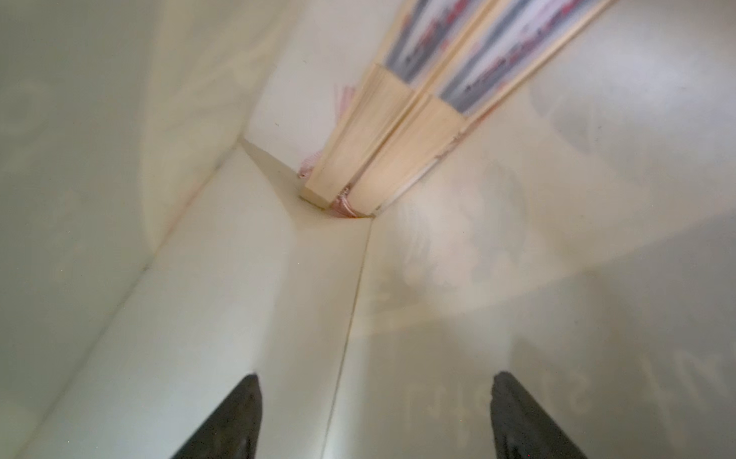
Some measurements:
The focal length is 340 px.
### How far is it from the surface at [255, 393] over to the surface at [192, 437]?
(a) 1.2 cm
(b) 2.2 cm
(b) 2.2 cm

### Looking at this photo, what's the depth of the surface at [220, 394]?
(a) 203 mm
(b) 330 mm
(a) 203 mm

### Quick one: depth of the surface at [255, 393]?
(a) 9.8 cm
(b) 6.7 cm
(a) 9.8 cm

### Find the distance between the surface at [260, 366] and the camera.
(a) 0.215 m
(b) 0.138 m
(a) 0.215 m

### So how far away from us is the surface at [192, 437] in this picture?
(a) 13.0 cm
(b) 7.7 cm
(b) 7.7 cm

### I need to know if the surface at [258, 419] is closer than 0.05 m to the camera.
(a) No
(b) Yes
(a) No

